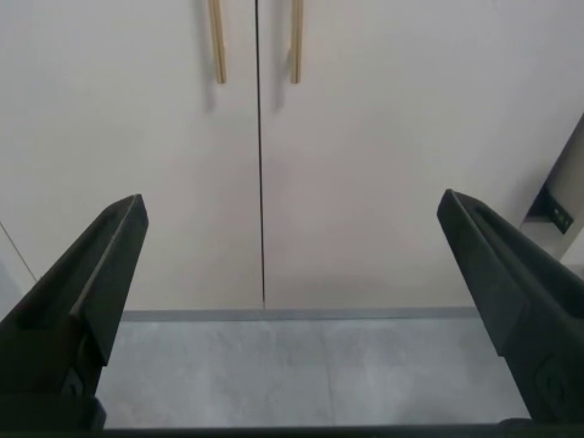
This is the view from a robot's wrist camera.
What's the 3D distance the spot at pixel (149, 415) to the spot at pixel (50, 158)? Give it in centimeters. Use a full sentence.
Measured in 3D, the distance from the spot at pixel (149, 415) to the spot at pixel (50, 158) is 47.1 cm.
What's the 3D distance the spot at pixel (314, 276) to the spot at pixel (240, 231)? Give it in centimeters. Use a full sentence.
Measured in 3D, the distance from the spot at pixel (314, 276) to the spot at pixel (240, 231) is 16.4 cm.
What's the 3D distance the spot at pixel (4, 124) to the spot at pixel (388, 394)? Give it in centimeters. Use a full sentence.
Measured in 3D, the distance from the spot at pixel (4, 124) to the spot at pixel (388, 394) is 74.6 cm.
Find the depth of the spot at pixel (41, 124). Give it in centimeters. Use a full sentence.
The depth of the spot at pixel (41, 124) is 46.9 cm.
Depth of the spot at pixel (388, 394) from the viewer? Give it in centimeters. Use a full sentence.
From where the picture was taken, the spot at pixel (388, 394) is about 73.8 cm away.
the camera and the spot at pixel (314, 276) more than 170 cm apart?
no
